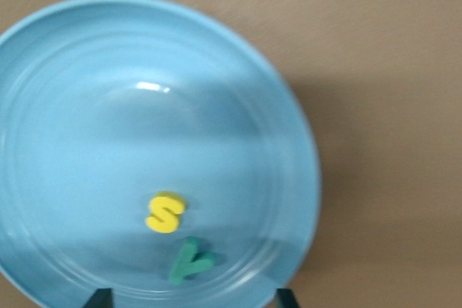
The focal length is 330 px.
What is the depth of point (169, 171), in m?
0.191
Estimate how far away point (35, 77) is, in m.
0.172
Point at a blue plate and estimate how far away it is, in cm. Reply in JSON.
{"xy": [18, 70], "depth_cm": 16.7}
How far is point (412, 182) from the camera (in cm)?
19.3
